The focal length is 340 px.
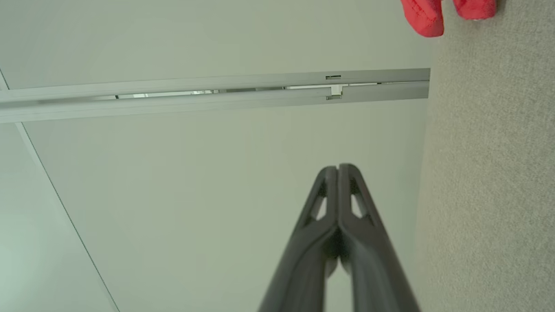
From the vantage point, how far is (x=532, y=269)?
176mm

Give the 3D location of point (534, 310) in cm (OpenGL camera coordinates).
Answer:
(15.0, -9.1, -17.8)

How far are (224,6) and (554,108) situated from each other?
0.538 metres

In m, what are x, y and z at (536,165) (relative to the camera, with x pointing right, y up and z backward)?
(0.139, -0.005, -0.163)

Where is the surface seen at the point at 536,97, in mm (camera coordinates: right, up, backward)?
(135, 31, -157)

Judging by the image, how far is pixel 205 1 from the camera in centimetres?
57.8

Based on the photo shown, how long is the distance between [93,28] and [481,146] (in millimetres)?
628

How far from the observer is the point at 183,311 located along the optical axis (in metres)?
0.930

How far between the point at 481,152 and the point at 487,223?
52mm

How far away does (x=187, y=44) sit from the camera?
0.603 m

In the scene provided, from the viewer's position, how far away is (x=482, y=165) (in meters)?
0.221

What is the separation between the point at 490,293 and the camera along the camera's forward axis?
0.748 ft

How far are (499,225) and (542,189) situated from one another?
54mm

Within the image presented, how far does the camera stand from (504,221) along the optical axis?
0.651 feet

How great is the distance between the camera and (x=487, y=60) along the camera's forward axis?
0.202 m

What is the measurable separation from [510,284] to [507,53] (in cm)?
14.7

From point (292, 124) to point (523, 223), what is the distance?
0.517 m

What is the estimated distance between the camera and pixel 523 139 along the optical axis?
17.1 cm
